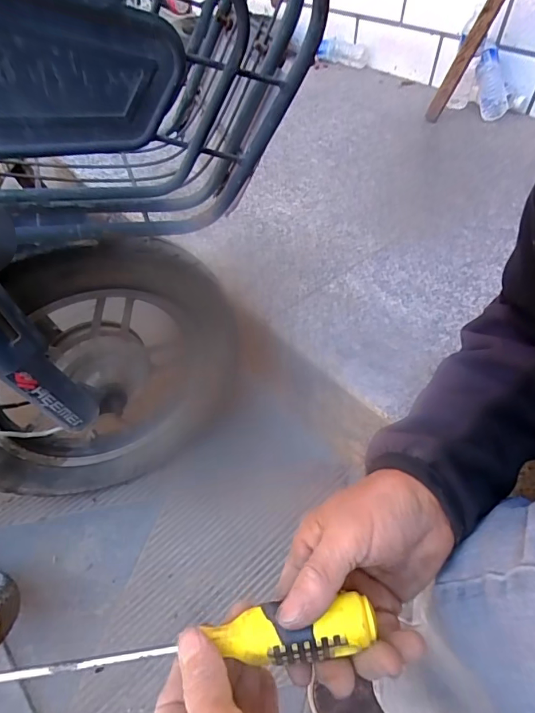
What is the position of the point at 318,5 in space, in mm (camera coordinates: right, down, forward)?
(28, -197, 239)

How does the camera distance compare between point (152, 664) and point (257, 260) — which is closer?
point (152, 664)

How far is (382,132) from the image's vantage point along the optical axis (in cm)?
106.1

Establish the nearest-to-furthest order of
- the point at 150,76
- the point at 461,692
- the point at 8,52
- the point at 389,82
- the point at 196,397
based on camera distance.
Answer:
the point at 8,52
the point at 150,76
the point at 461,692
the point at 196,397
the point at 389,82

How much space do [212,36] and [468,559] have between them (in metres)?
0.448

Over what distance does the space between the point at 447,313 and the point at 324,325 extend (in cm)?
18.7

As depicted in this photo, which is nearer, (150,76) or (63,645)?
(150,76)

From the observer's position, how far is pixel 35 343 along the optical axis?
1.243 ft

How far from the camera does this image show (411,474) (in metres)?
0.260

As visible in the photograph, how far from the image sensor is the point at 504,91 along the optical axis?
3.473 ft

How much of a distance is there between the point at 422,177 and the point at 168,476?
0.780 metres

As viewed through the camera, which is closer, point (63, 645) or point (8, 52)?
point (8, 52)

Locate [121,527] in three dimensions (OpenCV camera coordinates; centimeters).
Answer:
(-20.7, 24.1, 59.9)

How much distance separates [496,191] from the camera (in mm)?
861

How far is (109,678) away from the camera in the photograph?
0.487 meters

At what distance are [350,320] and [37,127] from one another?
1.566 ft

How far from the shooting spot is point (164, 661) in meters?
0.497

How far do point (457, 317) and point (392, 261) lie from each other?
0.153 metres

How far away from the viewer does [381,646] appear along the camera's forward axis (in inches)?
8.90

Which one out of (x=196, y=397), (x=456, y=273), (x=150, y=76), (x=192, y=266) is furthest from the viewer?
(x=456, y=273)

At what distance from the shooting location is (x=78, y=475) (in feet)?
1.877

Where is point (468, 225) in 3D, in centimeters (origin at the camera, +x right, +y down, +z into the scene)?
(37.5, -24.5, 79.1)

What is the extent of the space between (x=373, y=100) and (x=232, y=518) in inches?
45.67
